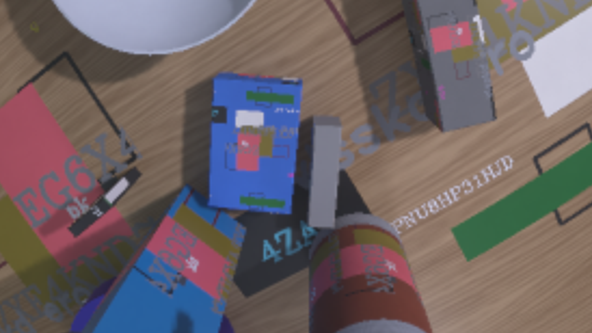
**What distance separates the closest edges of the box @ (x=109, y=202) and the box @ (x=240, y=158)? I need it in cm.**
4.5

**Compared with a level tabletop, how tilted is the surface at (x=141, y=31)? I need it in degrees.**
60

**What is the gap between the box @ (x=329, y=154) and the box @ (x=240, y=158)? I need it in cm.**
0.8

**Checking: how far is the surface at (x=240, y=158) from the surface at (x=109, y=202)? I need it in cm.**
7.3

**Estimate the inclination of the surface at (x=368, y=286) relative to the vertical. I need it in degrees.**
0

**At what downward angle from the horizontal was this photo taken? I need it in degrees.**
72

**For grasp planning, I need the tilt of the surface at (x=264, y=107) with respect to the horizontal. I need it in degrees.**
0

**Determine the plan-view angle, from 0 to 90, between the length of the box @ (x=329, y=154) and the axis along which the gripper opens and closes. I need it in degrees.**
89

